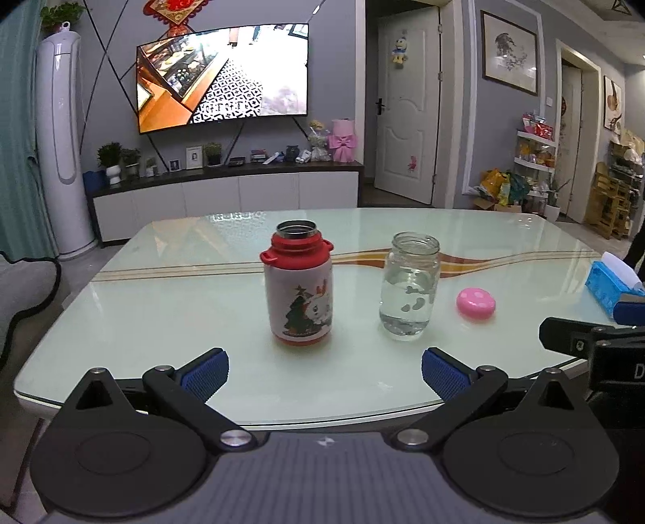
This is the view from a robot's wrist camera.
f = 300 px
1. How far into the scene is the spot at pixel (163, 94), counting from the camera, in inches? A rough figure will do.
64 inches
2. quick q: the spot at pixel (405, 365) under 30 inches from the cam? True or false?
true
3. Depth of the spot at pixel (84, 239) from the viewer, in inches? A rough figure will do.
68 inches
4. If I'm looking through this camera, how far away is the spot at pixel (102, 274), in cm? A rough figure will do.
49 centimetres
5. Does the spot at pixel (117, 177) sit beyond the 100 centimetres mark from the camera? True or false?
true
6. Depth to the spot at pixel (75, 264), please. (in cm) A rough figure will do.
158 centimetres
